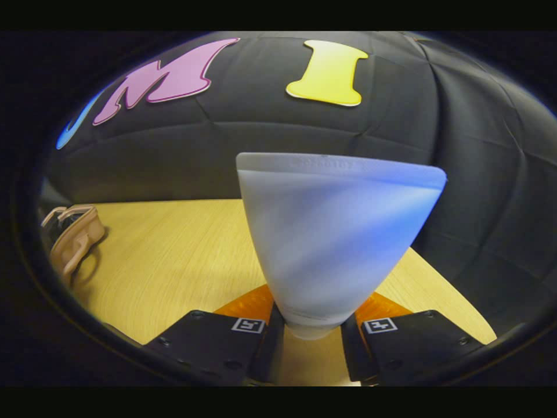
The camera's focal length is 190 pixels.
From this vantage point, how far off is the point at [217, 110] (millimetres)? 306
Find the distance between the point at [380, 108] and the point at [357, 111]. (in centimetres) 6.9
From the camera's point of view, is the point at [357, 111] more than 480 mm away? no
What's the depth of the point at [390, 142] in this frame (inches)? 14.6
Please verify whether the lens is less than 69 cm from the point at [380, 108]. yes
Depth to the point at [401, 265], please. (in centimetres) 19.9
